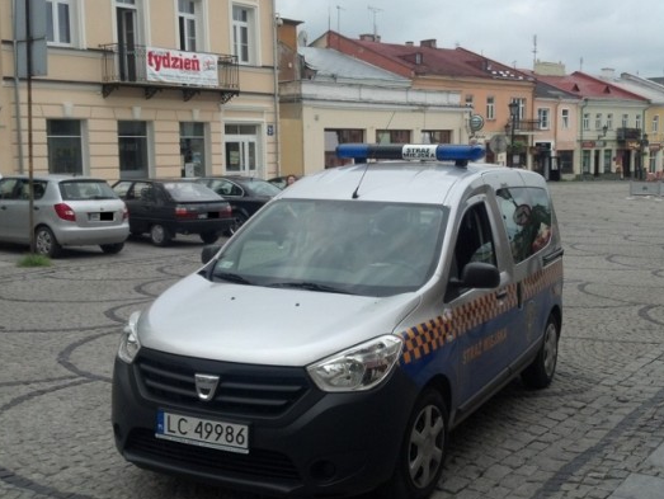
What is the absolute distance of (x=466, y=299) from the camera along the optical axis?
17.4ft

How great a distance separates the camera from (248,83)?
1267 inches

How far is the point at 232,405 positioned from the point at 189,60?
1027 inches

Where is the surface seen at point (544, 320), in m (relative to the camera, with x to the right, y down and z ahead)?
(1.73, 0.58, 7.01)

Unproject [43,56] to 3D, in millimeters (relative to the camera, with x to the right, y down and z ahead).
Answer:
(-4863, -3257, 14500)

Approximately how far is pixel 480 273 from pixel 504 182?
1688 mm

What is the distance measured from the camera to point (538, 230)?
707 cm

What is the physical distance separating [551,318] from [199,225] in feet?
41.9

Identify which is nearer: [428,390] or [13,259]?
[428,390]

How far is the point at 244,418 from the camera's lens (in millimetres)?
4219

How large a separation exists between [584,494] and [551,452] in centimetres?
74

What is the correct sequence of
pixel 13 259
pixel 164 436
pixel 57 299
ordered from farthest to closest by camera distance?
pixel 13 259
pixel 57 299
pixel 164 436

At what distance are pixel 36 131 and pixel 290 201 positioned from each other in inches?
859

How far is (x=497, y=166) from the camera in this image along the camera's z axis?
6621mm

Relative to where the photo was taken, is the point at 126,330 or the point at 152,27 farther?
the point at 152,27

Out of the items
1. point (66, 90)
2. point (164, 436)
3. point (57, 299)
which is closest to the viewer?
point (164, 436)

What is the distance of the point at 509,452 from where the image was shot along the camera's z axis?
5.70 meters

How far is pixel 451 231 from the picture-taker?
17.5 ft

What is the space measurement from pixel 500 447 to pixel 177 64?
2479 centimetres

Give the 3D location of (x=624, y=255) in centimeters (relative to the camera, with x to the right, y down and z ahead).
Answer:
(590, 13, 1736)

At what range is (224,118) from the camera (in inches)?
1241

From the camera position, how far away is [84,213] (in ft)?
54.3

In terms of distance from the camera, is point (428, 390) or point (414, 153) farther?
point (414, 153)
